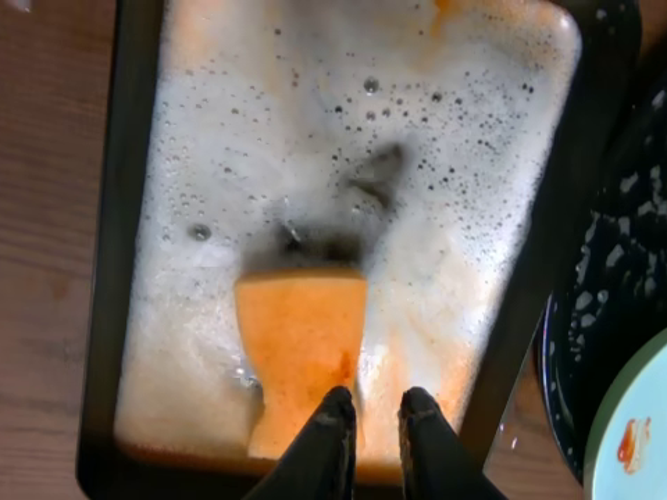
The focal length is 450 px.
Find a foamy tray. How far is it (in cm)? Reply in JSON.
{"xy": [371, 132], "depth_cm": 19.7}
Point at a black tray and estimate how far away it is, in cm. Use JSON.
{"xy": [113, 477], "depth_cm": 22.3}
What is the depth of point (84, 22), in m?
0.177
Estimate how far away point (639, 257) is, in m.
0.240
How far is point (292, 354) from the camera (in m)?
0.194
